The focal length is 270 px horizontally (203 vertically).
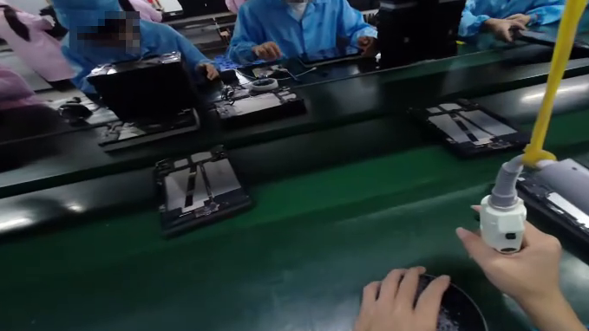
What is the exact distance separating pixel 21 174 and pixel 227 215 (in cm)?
70.8

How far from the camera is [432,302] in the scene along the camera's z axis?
0.25 metres

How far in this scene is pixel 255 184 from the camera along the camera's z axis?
51.2 centimetres

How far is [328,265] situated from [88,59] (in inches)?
48.08

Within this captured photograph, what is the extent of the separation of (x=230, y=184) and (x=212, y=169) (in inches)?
3.15

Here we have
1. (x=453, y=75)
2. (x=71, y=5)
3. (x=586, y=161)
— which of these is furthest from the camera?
(x=453, y=75)

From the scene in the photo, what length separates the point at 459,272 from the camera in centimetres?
33.7

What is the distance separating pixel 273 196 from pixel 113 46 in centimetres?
101.6

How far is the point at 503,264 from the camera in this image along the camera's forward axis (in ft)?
0.75

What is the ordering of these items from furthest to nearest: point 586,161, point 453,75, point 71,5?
point 453,75, point 71,5, point 586,161

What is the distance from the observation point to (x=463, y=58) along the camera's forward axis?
995mm

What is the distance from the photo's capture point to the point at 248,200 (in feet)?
1.55

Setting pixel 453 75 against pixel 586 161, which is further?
pixel 453 75

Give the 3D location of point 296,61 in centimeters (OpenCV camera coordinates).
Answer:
(1.4, -53.7, 105.8)

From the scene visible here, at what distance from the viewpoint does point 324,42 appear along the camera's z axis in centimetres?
120.1

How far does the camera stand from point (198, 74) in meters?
1.12

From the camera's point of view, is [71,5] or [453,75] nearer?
[71,5]

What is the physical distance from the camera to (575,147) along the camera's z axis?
1.385 feet

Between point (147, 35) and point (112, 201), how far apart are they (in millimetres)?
917

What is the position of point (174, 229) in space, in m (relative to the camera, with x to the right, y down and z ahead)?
(-0.189, 0.137, 0.452)

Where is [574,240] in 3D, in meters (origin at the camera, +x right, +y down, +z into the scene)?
(0.366, 0.131, 0.314)

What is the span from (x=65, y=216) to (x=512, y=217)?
71.5 cm
